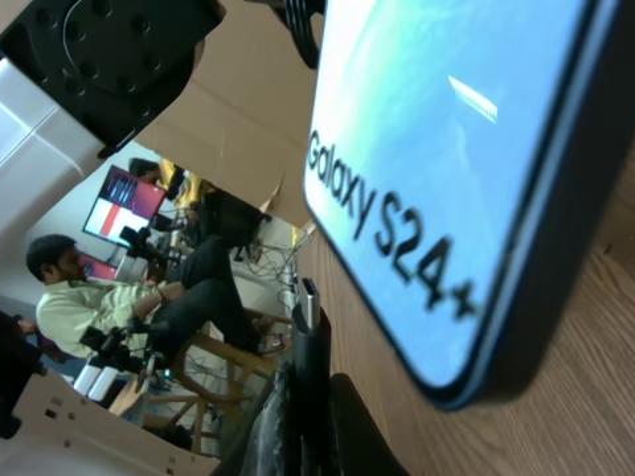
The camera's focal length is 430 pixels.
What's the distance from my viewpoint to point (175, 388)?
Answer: Somewhere near 226 cm.
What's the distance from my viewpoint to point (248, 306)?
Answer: Somewhere near 296 cm.
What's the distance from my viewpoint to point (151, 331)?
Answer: Somewhere near 177 cm.
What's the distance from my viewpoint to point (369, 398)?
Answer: Somewhere near 52 cm.
